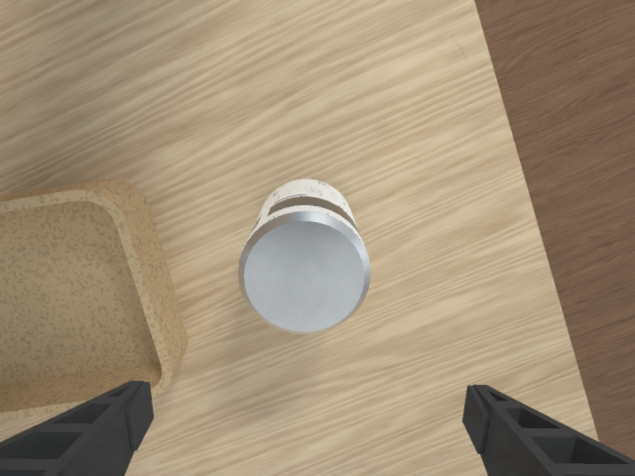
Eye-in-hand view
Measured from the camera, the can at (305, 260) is 0.225 metres away.
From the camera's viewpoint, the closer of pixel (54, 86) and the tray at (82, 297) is pixel (54, 86).
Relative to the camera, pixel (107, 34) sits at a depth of 0.289 metres.
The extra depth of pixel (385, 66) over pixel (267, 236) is 0.078 metres.
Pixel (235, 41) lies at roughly 0.291 metres from the camera.
